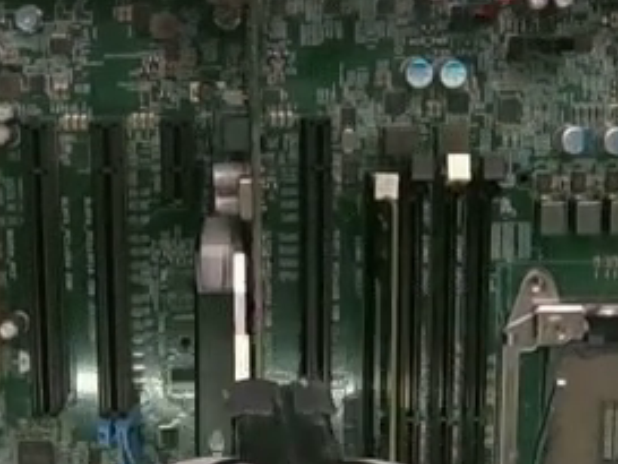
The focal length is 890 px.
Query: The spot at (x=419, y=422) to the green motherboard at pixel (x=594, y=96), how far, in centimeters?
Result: 11.1 cm
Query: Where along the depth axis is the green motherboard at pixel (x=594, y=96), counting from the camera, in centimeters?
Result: 27.0 cm
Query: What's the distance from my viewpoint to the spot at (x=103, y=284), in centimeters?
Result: 26.8 cm
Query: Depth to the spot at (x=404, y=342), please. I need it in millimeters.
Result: 278 mm
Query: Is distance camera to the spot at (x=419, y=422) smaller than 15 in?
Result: yep
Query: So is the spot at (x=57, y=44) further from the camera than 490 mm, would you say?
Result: nope
